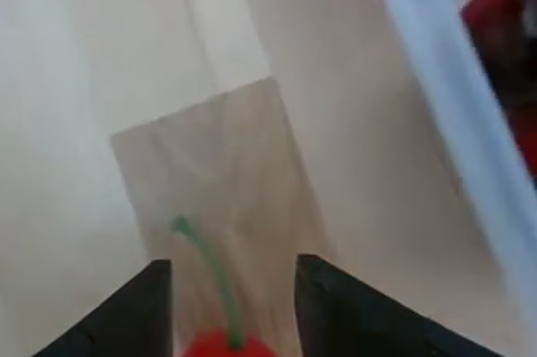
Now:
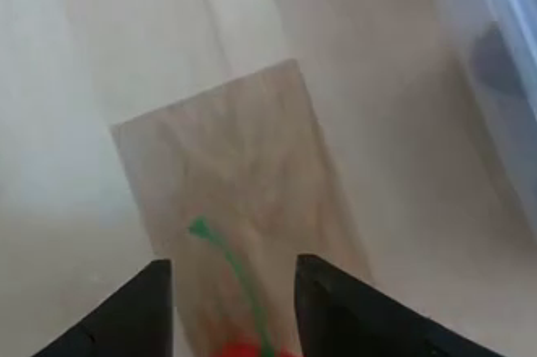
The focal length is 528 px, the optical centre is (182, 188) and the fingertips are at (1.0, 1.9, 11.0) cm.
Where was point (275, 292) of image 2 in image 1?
[249, 284]
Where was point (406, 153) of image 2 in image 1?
[371, 163]
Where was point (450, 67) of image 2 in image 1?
[408, 85]
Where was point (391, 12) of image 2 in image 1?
[358, 35]
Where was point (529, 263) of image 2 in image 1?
[482, 264]
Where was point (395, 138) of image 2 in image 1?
[361, 149]
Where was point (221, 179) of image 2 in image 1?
[206, 184]
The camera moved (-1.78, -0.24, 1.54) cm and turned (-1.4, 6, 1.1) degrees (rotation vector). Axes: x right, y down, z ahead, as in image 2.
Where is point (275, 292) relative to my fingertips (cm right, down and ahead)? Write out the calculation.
Match in image 1: (249, 284)
Lens distortion: small
Corrected for the turn = (249, 284) rotated by (1.4, -6, -1.1) degrees = (195, 269)
Parallax in x = 195 - 275 = -80 px
Pixels from centre = 195 - 182 = 13 px
Depth = (focal length * move right - pixels from centre * move ahead) / parallax = (528 * (-1.78) - 13 * 1.54) / (-80) = (-939.84 - 20.02) / (-80) = -959.86 / (-80) = 12.0 cm
Right of the camera = (x - centre x) * depth / focal length = (275 - 182) * 12.0 / 528 = 2.1 cm
Down from the camera = (y - centre y) * depth / focal length = (292 - 188) * 12.0 / 528 = 2.4 cm
Offset = (right, down, depth) - fingertips = (2.1, 2.4, 12.0) - (1.0, 1.9, 11.0) = (1.1, 0.5, 1.0) cm
Would closing now pinch that exact spot? maybe
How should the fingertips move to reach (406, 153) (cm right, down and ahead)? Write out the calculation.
Match in image 1: (371, 163)
Lens distortion: small
Corrected for the turn = (371, 163) rotated by (1.4, -6, -1.1) degrees = (310, 148)
Parallax in x = 310 - 406 = -96 px
Pixels from centre = 310 - 182 = 128 px
Depth = (focal length * move right - pixels from centre * move ahead) / parallax = (528 * (-1.78) - 128 * 1.54) / (-96) = (-939.84 - 197.12) / (-96) = -1136.96 / (-96) = 11.8 cm
Right of the camera = (x - centre x) * depth / focal length = (406 - 182) * 11.8 / 528 = 5.0 cm
Down from the camera = (y - centre y) * depth / focal length = (153 - 188) * 11.8 / 528 = -0.8 cm
Offset = (right, down, depth) - fingertips = (5.0, -0.8, 11.8) - (1.0, 1.9, 11.0) = (4.0, -2.7, 0.8) cm
Would closing now pinch that exact spot? no
